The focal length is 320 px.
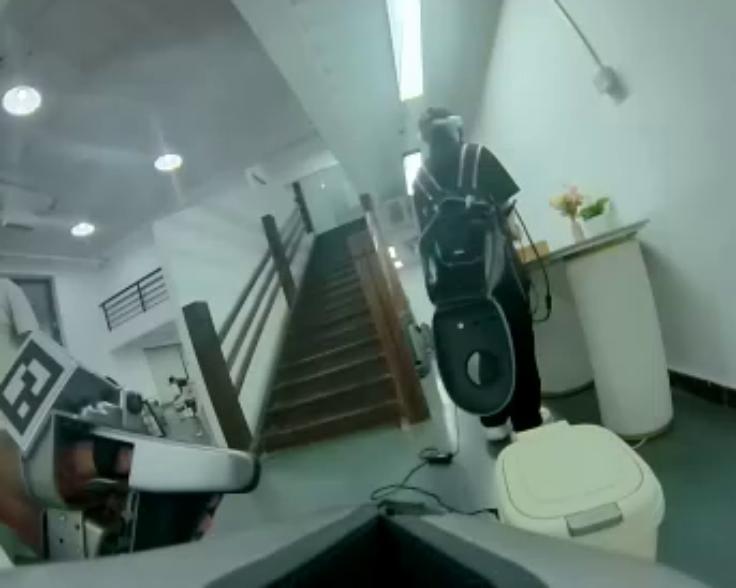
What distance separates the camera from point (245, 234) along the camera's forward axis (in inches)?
158.40

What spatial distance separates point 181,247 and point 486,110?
2846 millimetres

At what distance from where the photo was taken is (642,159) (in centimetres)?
106.3

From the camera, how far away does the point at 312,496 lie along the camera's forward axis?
149.5 cm

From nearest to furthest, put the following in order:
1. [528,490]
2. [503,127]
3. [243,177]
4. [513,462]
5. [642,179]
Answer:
[528,490] < [513,462] < [642,179] < [503,127] < [243,177]

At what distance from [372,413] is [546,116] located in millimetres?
2247

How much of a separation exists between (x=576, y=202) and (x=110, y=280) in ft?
28.01

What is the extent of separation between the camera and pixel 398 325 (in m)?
2.14

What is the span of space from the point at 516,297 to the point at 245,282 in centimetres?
292.6

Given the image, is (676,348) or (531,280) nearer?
(676,348)

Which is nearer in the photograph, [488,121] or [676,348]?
[676,348]

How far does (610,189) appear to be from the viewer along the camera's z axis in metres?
1.34

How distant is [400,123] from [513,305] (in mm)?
2710

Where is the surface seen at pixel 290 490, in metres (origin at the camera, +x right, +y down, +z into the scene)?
(-0.463, 1.133, 1.653)

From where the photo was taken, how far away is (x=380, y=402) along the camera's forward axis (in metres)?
2.34

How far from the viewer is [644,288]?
956mm

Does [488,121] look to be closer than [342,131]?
Yes

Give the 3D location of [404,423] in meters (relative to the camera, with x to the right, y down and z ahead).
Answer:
(0.252, 0.895, 2.110)

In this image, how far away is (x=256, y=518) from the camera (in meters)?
1.43

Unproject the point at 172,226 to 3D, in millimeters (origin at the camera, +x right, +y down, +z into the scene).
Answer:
(-1715, -633, 2653)

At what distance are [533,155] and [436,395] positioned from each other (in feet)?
6.30

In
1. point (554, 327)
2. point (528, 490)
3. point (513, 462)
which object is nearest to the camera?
point (528, 490)

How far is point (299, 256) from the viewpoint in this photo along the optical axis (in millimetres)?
5337
